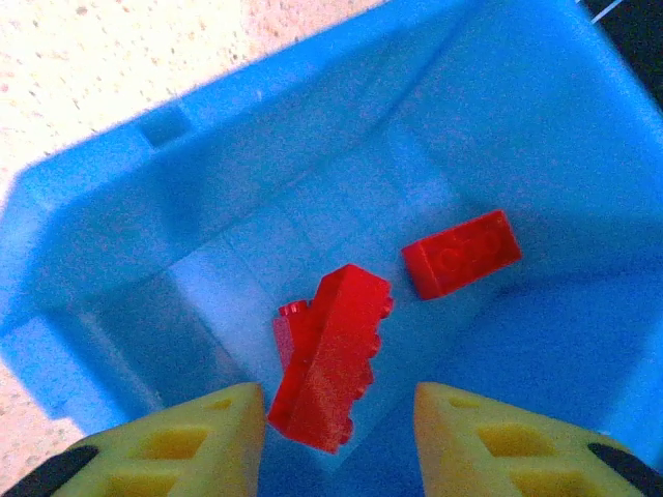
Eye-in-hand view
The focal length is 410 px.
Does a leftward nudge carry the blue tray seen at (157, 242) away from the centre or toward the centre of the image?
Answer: away from the centre
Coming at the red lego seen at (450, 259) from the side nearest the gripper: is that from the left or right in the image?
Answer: left
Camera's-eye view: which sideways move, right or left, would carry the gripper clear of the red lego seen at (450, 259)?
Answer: left
